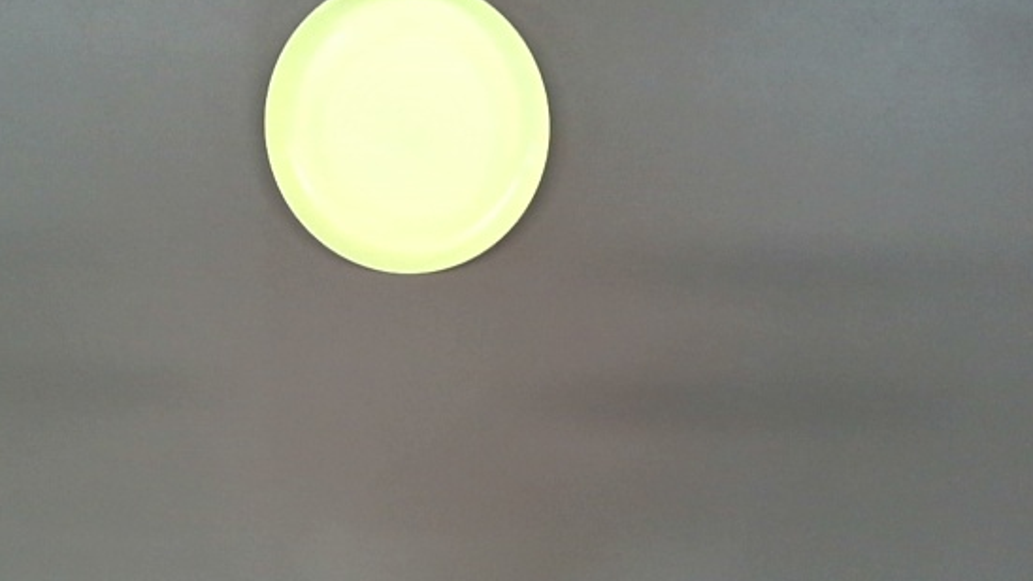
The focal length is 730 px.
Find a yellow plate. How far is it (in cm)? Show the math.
Pixel: (408, 104)
Opposite edges: (266, 124), (549, 124)
Span in pixels = 549 − 266 = 283 px
True span ≈ 18.5 cm
Distance from the camera = focal length × true span ÷ span in pixels = 730 × 18.5 ÷ 283 = 47.7 cm
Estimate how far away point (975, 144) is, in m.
0.484
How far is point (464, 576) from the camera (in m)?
0.614
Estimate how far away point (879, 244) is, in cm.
50.8
